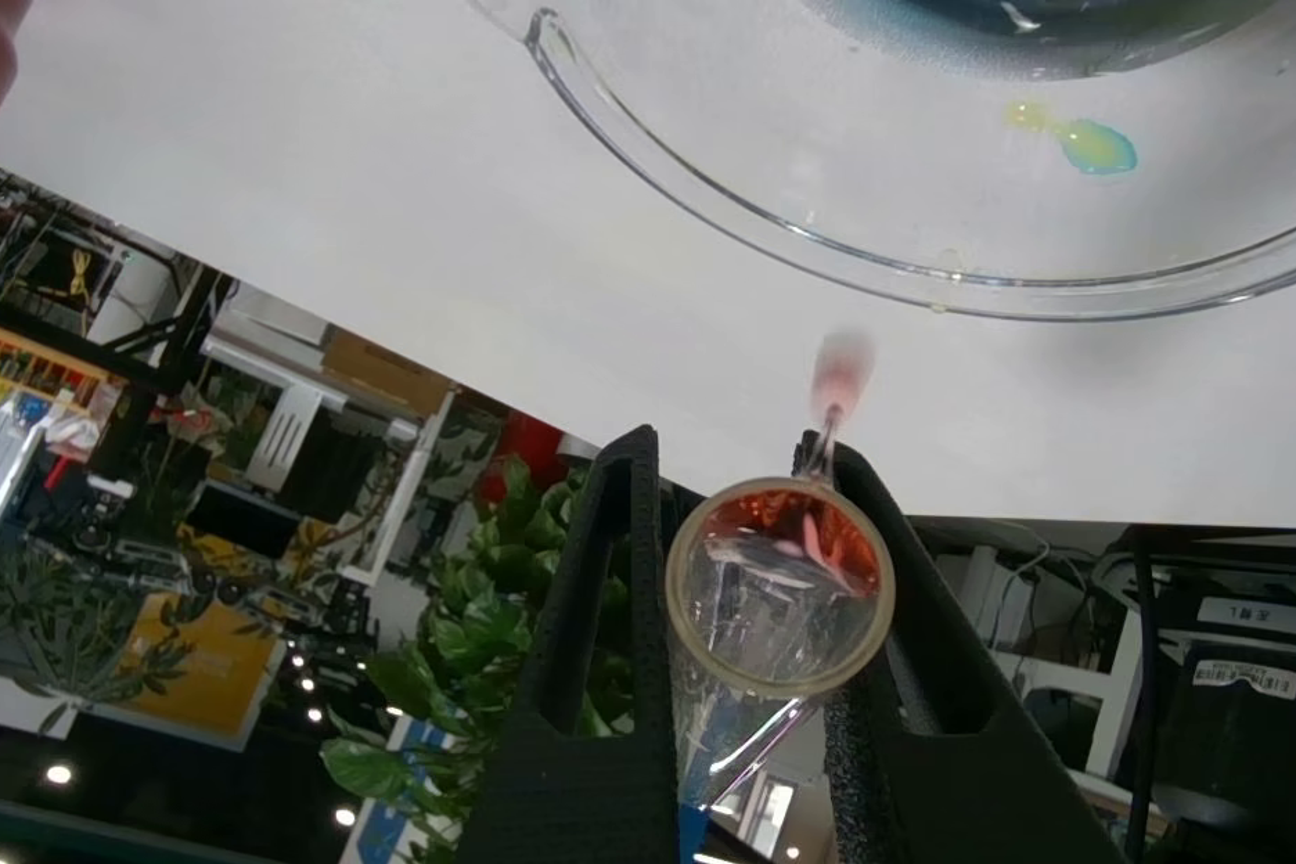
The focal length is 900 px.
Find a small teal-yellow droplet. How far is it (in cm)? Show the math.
Pixel: (1095, 147)
Endpoints: (1062, 146), (1134, 146)
Size in the image = 1134 - 1062 = 72 px
True size ~ 1.1 cm
Distance = focal length * true size / size in the image = 900 * 1.1 / 72 = 13.8 cm
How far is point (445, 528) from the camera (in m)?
3.976
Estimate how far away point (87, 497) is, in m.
2.706
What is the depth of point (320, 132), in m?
0.257
